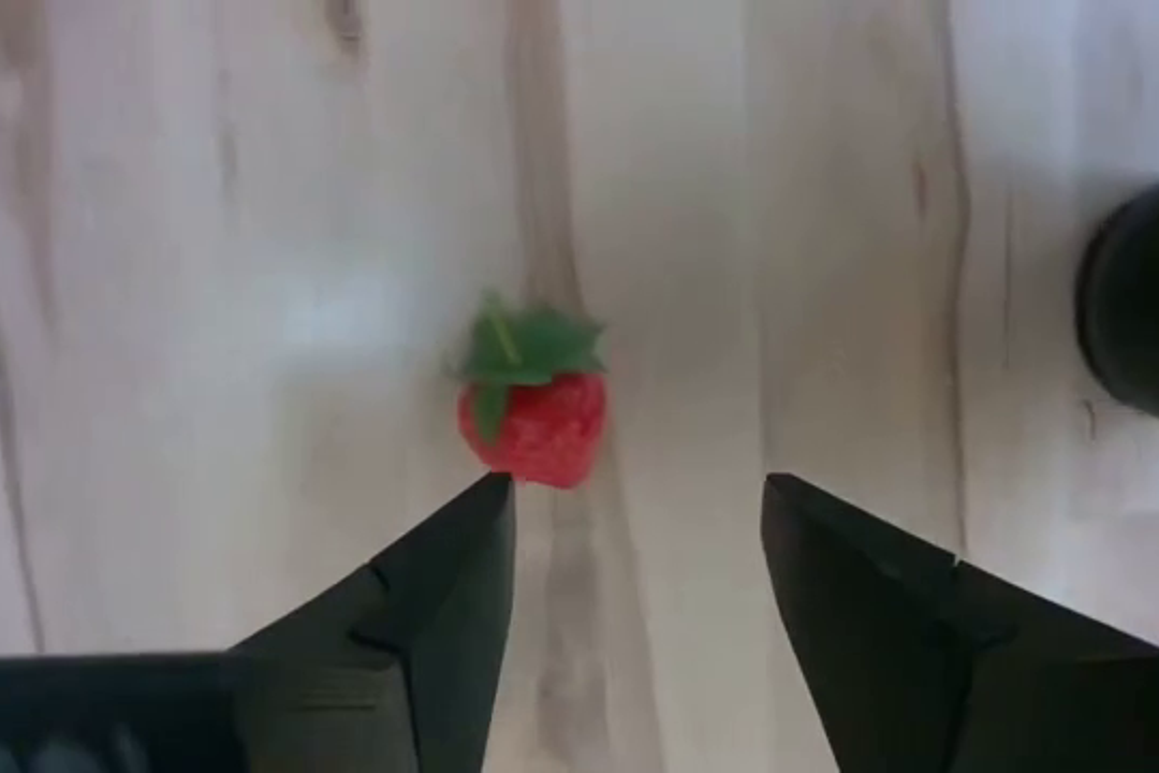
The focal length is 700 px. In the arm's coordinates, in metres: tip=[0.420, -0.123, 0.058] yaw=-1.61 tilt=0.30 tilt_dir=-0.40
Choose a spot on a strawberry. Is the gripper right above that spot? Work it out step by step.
Strawberry: pixel (531, 409)
Where the gripper would land: (603, 442)
Error right in the picture ~ -0.018 m
Error up in the picture ~ 0.011 m
Picture right, in the arm's axes = (cos(yaw), sin(yaw)) = (cos(-1.61), sin(-1.61)) = (-0.039, -0.999)
Picture up, in the arm's axes = (-sin(yaw), cos(yaw)) = (0.999, -0.039)
Move = error right * picture right + error up * picture up = -0.018 * (-0.039, -0.999) + 0.011 * (0.999, -0.039) = (0.012, 0.018) m
Goal = tip + move = (0.420, -0.123) + (0.012, 0.018) = (0.432, -0.105) m
Length of the move = sqrt(0.012**2 + 0.018**2) = 0.022 m
Lined up (within 0.02 m)? 0.022 >= 0.02, so no
